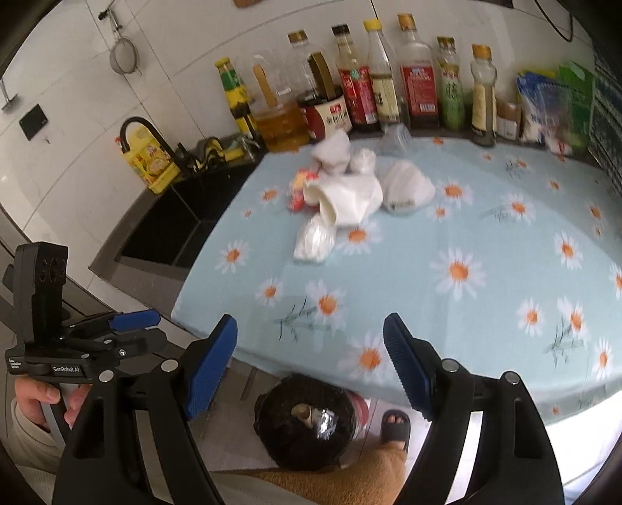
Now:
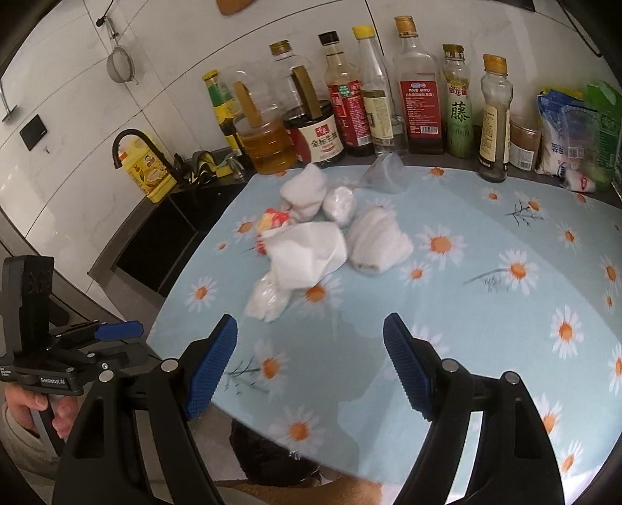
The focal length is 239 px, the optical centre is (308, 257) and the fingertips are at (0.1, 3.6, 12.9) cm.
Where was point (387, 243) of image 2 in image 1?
[418, 183]
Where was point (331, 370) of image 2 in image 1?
[388, 294]
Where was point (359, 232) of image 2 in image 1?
[391, 178]
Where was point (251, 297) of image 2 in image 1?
[301, 239]
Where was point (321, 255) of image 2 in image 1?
[363, 197]
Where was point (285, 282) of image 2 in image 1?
[338, 217]
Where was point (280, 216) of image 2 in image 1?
[313, 174]
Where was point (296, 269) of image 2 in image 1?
[344, 208]
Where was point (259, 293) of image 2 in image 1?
[311, 232]
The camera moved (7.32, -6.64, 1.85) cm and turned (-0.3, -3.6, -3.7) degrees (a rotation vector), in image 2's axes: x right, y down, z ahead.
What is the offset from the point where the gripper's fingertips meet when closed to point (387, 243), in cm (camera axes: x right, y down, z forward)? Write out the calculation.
In image 1: (418, 183)
Lens distortion: too large to triangulate
Estimated depth ≈ 22.5 cm
Right of the camera ≈ 7.8 cm
Down from the camera ≈ -1.3 cm
From the fingertips = (right, down, depth) − fingertips = (7.8, -1.3, 22.5) − (0.1, 3.6, 12.9) = (7.7, -4.9, 9.6) cm
Between the fingers? no
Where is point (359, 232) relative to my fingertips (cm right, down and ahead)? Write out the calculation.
In image 1: (391, 178)
Lens distortion: too large to triangulate
Estimated depth ≈ 25.1 cm
Right of the camera ≈ 5.5 cm
Down from the camera ≈ -2.7 cm
From the fingertips = (right, down, depth) − fingertips = (5.5, -2.7, 25.1) − (0.1, 3.6, 12.9) = (5.4, -6.3, 12.2) cm
Between the fingers? no
